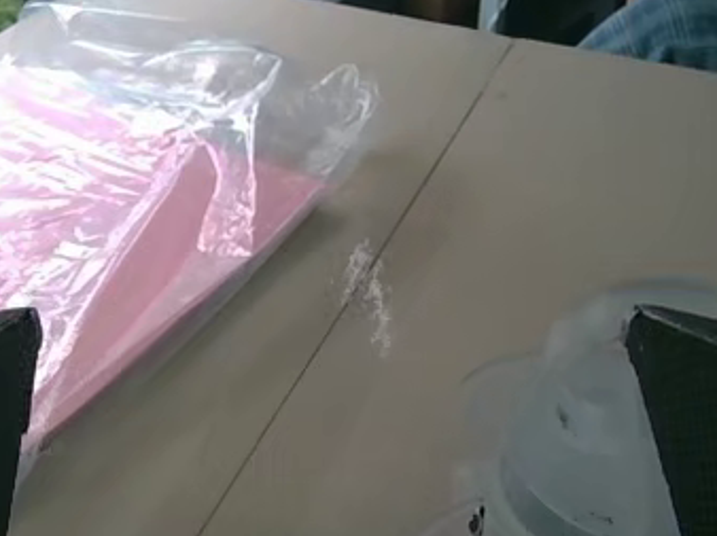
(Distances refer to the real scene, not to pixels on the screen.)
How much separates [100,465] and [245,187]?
19.1 cm

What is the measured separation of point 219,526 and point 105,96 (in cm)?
34.6

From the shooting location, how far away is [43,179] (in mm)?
490

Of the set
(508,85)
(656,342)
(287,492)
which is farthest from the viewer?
(508,85)

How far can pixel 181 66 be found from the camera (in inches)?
22.80

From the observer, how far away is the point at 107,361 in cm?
37.5

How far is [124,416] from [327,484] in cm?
9.6

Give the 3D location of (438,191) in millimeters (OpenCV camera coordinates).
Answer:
(50, -47, 518)

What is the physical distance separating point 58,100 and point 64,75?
0.040 m

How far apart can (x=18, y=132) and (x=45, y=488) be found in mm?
283

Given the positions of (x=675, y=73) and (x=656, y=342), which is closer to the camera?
(x=656, y=342)

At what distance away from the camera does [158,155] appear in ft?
1.663

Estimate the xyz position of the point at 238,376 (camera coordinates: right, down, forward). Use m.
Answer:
(-0.054, 0.050, 0.394)

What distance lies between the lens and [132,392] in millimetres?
379

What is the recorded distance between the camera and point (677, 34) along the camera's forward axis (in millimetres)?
673

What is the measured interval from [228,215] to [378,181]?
0.104 m

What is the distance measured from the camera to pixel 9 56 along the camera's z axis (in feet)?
1.990

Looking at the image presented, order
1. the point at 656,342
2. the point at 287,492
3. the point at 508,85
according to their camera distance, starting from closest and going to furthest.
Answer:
the point at 656,342 → the point at 287,492 → the point at 508,85

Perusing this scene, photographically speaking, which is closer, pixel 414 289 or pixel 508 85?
pixel 414 289

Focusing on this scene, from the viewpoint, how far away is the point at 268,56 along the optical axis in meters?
0.572

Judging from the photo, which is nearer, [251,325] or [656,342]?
[656,342]

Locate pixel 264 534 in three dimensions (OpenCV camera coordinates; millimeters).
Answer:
(-36, 106, 331)

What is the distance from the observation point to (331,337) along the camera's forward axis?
419 millimetres
